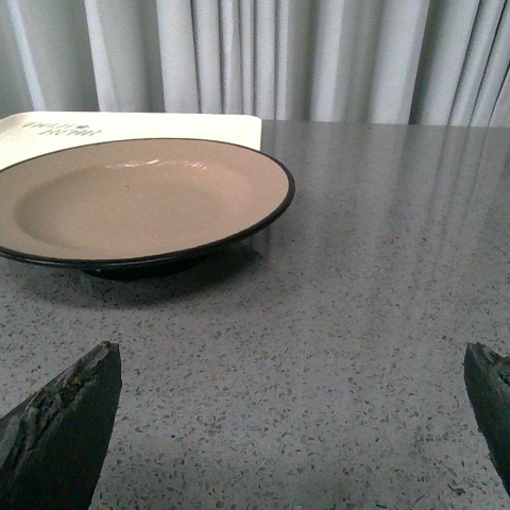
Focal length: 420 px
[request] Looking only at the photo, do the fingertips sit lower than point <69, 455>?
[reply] No.
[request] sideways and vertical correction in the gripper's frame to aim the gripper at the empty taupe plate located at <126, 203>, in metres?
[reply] Move 0.108 m left and 0.063 m down.
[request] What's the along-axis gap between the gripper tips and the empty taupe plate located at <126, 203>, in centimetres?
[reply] 24.6 cm along the approach axis.
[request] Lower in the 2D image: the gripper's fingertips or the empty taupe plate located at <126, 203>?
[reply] The gripper's fingertips are lower in the 2D image.
